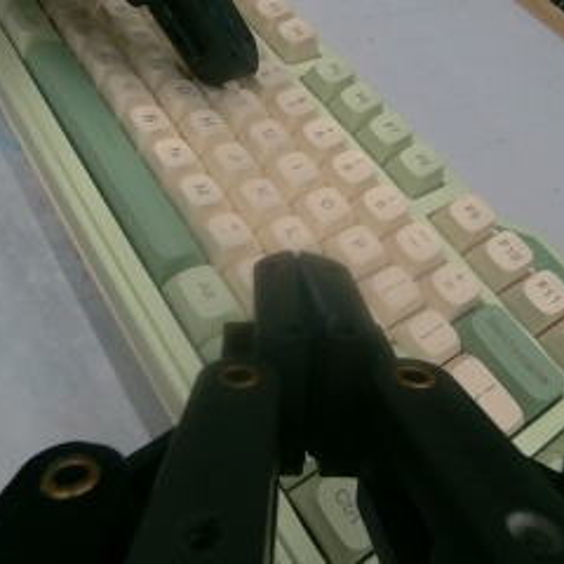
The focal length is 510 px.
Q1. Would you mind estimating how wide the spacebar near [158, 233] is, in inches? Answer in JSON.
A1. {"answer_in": 0.7}

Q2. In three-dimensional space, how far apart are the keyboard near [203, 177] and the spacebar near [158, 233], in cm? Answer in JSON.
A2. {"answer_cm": 2.9}

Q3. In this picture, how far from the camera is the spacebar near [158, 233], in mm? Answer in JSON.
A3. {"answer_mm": 162}

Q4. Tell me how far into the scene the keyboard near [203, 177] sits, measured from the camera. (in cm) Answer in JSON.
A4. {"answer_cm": 17.8}

